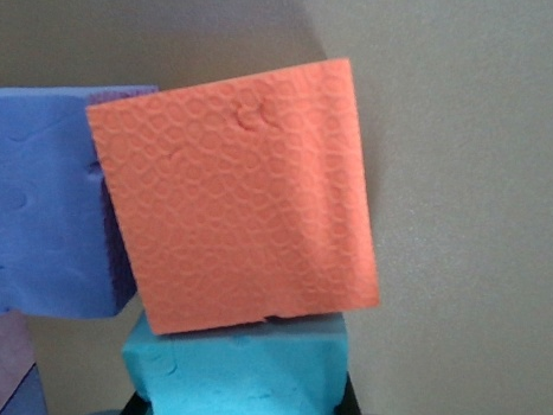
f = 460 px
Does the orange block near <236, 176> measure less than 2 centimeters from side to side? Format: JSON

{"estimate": false}

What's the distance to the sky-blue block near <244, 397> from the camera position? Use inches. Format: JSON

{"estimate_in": 4.9}

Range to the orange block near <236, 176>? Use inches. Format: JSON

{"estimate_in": 4.1}

